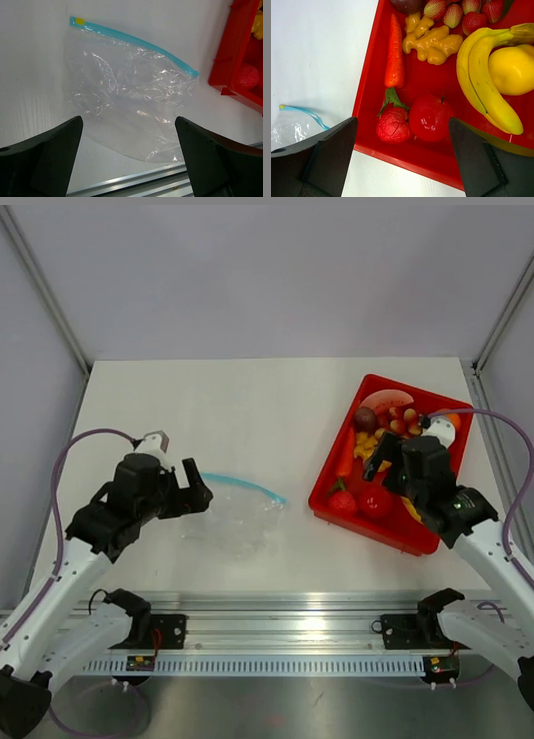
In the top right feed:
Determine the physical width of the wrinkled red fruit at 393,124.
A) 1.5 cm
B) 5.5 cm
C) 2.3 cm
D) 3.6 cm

B

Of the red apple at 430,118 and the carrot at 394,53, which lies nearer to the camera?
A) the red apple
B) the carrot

A

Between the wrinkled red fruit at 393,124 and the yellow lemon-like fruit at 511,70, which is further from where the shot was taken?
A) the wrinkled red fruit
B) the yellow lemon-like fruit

A

